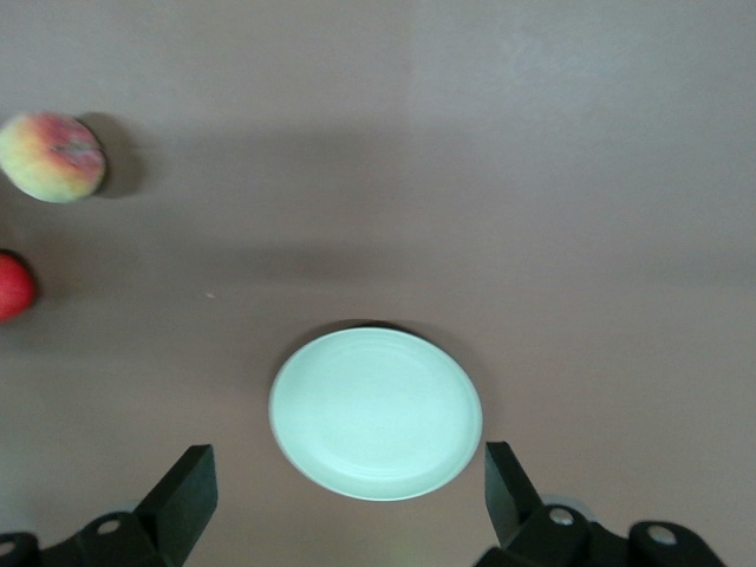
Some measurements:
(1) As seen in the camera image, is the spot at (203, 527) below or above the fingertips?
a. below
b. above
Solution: a
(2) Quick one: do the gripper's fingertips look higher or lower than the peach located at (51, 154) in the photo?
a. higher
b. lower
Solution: b
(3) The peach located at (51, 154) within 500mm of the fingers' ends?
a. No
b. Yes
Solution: b
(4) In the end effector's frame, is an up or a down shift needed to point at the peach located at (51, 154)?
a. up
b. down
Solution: a
